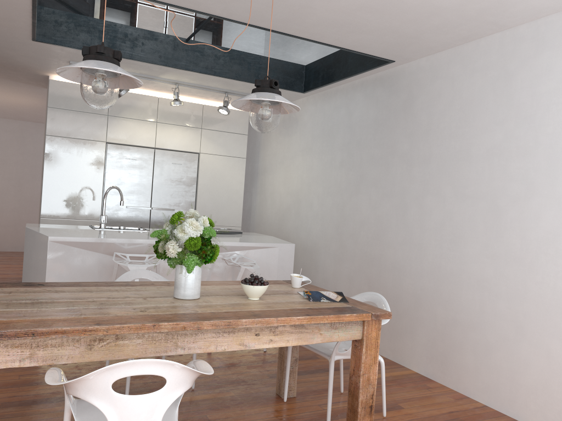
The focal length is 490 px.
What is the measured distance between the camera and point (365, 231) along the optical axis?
4491 mm

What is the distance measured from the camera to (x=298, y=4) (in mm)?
3085

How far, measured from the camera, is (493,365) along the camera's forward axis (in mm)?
3189

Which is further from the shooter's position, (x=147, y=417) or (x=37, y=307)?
(x=37, y=307)

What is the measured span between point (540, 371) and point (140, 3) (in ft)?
13.0

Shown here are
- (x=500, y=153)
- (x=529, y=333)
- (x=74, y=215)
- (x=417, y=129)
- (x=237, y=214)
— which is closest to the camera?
(x=529, y=333)

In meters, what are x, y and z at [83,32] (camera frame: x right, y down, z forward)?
(-1.77, -1.60, 4.37)

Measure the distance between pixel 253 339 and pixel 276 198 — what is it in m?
4.09

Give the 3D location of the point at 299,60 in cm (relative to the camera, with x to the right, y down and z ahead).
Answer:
(20, -162, 525)

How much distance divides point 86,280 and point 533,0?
11.9 feet

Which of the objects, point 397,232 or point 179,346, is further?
point 397,232

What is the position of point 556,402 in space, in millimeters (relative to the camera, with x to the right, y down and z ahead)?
(1587, 1104, 2801)

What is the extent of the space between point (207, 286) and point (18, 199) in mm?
8013

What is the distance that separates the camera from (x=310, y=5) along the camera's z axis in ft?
10.1

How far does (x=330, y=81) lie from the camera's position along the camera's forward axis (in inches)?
194

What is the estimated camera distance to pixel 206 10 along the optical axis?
329 cm

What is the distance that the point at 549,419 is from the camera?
9.29ft

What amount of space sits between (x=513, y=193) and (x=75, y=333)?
2687 millimetres

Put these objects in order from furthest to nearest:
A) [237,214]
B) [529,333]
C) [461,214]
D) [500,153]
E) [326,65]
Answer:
[237,214], [326,65], [461,214], [500,153], [529,333]

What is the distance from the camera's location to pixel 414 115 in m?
3.99

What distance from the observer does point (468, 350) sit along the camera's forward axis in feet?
11.1

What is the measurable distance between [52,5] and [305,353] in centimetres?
368

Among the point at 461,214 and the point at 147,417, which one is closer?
the point at 147,417
